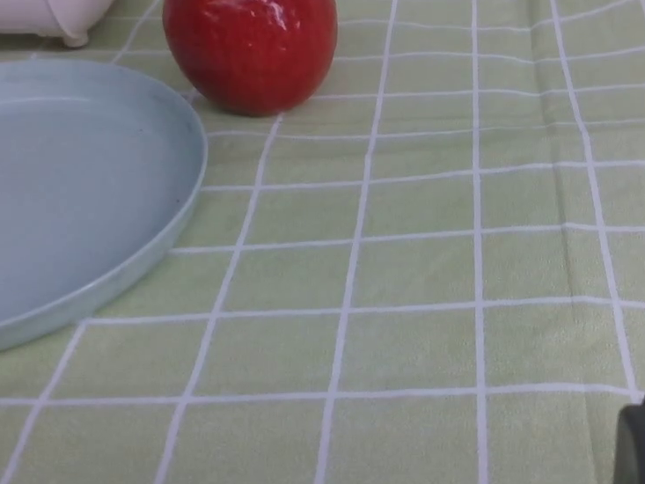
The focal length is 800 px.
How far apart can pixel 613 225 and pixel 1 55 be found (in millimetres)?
339

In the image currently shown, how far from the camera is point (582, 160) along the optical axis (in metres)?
0.345

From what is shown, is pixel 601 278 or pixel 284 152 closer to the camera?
pixel 601 278

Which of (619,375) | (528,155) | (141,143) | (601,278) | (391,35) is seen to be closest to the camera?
(619,375)

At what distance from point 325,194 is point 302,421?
11.8 centimetres

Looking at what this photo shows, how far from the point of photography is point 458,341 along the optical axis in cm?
27.6

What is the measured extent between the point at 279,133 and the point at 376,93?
5.7 cm

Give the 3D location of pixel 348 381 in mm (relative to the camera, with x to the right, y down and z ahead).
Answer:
(9, 47, 268)

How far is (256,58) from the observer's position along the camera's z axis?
1.211 feet

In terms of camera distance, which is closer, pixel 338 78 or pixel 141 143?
pixel 141 143

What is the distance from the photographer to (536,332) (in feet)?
0.900

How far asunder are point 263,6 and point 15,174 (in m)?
0.132

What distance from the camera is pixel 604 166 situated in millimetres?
340

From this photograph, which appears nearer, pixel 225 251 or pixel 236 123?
pixel 225 251

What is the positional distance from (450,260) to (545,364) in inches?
2.41

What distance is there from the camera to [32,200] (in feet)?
1.179

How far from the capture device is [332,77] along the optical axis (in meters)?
0.424

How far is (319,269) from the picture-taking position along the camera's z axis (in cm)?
31.2

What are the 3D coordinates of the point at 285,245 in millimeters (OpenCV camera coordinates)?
(-15, 2, 324)

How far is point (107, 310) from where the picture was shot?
1.010 ft

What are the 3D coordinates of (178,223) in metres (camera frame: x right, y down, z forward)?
(-0.055, -0.007, 0.318)

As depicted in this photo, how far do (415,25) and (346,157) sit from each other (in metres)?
0.135

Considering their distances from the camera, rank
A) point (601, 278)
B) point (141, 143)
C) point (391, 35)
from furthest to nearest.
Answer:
point (391, 35), point (141, 143), point (601, 278)
